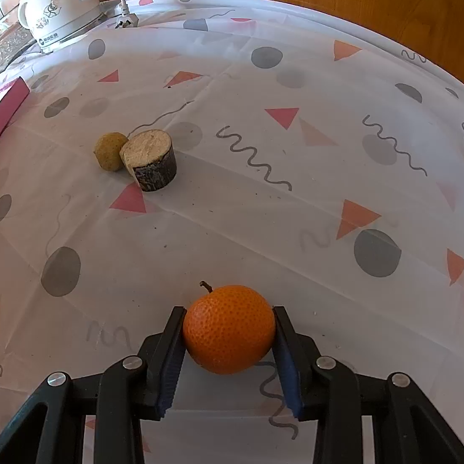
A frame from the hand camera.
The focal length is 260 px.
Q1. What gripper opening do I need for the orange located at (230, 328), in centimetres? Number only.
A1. 3.7

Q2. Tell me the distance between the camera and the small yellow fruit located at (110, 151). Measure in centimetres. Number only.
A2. 14.7

